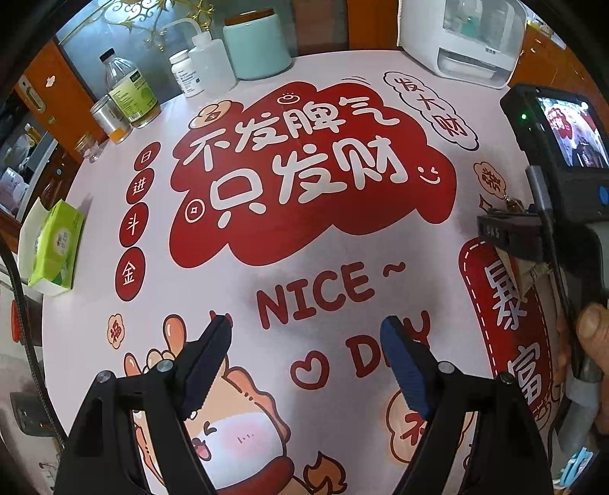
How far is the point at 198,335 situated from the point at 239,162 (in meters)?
0.190

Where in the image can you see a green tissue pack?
(57, 244)

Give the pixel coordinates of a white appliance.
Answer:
[461,42]

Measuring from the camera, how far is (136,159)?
0.958ft

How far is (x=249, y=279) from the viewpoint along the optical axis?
0.194 meters

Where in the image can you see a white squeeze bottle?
[211, 65]

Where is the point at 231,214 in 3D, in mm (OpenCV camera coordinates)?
(-70, -43, 220)

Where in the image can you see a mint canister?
(255, 46)

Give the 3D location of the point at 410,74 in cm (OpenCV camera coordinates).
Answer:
(19.9, -34.1, 30.0)

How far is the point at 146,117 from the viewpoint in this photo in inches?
12.68

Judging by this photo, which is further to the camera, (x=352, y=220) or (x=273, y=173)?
(x=273, y=173)

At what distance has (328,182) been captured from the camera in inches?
8.68

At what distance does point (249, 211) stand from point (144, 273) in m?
0.133

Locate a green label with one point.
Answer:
(129, 95)

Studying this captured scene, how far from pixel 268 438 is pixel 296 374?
0.062 m

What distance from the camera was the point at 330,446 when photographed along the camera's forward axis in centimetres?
13.7

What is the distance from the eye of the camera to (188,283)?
7.85 inches

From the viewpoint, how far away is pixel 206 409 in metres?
0.156

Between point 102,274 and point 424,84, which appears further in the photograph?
point 424,84

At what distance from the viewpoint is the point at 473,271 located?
0.172 meters

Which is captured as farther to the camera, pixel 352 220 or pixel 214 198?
pixel 214 198

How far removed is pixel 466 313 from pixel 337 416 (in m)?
0.135
